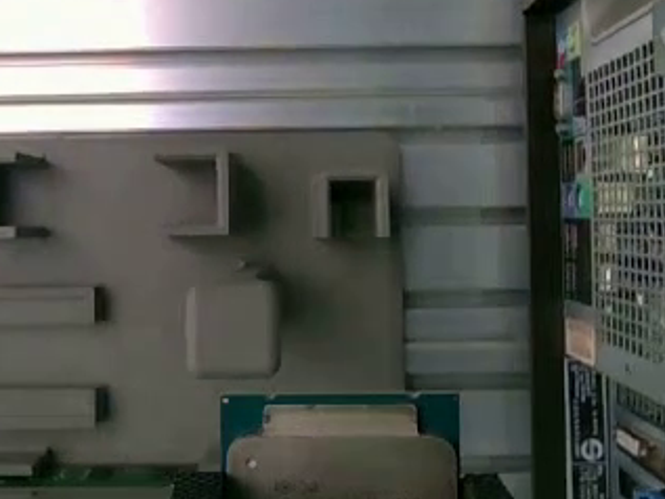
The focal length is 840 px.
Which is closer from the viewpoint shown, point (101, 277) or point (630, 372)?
point (630, 372)

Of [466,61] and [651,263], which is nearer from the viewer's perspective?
[651,263]

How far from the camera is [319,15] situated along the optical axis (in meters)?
0.403

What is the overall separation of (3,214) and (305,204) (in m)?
0.146

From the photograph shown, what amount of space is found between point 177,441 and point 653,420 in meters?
0.212

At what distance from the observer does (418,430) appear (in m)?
0.165

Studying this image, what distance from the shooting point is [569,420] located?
1.293 feet

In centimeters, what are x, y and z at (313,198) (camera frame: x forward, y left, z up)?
(39.9, 0.9, 2.5)

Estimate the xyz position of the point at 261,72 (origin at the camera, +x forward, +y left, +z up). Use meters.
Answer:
(0.403, 0.035, 0.087)

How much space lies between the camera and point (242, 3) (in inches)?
15.79

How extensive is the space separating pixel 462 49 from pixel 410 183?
0.233 feet

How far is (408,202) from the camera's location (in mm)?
407

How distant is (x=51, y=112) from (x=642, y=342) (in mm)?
285

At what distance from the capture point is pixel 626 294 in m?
0.318

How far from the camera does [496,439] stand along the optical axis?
16.22 inches

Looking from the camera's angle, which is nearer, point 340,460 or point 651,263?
point 340,460

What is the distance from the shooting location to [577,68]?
14.16 inches

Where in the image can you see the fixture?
[173,319]
